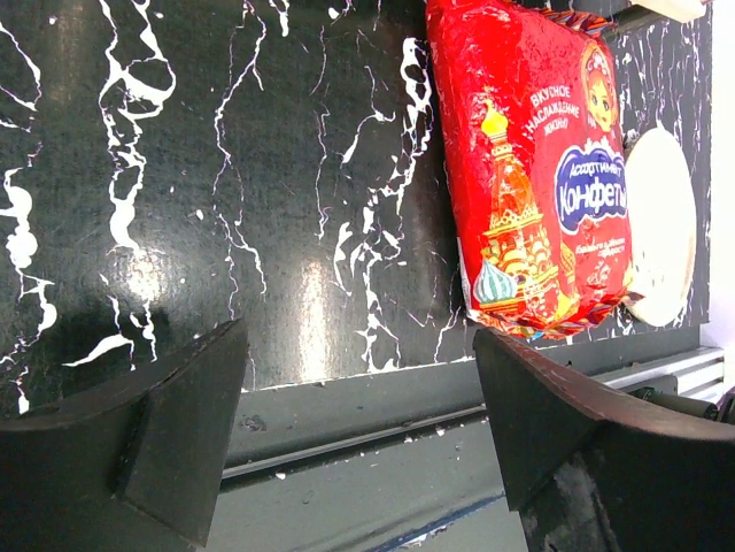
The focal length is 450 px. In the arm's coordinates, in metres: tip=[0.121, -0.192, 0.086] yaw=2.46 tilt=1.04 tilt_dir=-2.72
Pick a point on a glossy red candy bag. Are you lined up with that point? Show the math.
Glossy red candy bag: at (526, 79)
Spot straight below the gripper: (260, 321)
Gap right in the picture ≈ 0.144 m
Gap up in the picture ≈ 0.141 m
Picture right, in the arm's axes = (cos(yaw), sin(yaw)) = (cos(2.46), sin(2.46)) = (-0.777, 0.630)
Picture up, in the arm's axes = (-sin(yaw), cos(yaw)) = (-0.630, -0.777)
Move = gap right × picture right + gap up × picture up = 0.144 × (-0.777, 0.630) + 0.141 × (-0.630, -0.777) = (-0.201, -0.019) m
New position = tip + move = (0.121, -0.192) + (-0.201, -0.019) = (-0.080, -0.211) m
Length of the move = √((-0.201)² + (-0.019)²) = 0.202 m
Lined up (within 0.02 m)? 0.202 ≥ 0.02, so no
